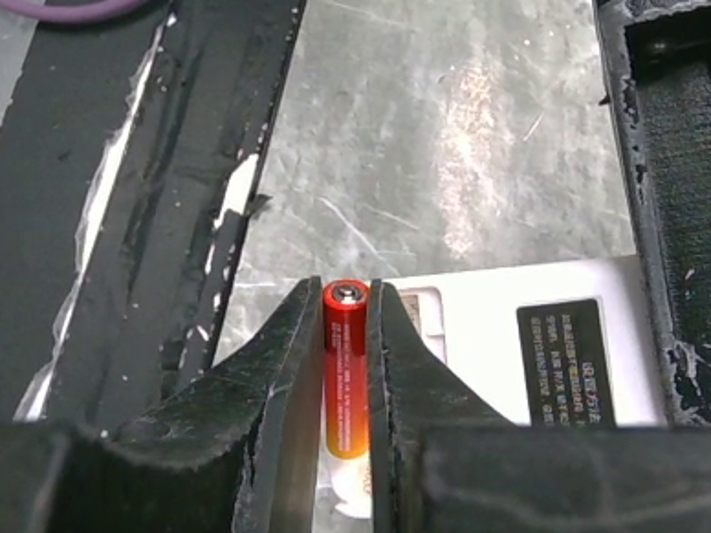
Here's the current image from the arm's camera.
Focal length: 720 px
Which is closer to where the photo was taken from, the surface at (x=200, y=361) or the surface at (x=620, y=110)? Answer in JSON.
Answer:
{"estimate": "surface at (x=620, y=110)"}
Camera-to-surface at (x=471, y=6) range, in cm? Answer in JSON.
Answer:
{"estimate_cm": 37.3}
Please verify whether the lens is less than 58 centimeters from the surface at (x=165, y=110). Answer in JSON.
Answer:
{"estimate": true}
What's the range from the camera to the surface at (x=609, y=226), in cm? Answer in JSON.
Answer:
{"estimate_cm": 36.0}
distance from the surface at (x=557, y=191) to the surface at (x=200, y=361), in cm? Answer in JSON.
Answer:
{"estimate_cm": 19.2}
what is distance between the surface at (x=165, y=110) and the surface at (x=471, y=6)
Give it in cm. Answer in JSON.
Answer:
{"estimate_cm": 16.8}
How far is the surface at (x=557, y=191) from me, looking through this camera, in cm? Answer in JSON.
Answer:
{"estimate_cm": 36.0}
